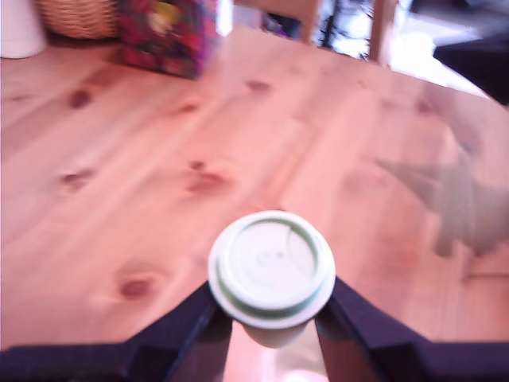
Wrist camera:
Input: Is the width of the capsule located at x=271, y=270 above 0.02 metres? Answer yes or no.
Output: yes
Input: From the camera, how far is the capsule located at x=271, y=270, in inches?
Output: That's 4 inches.
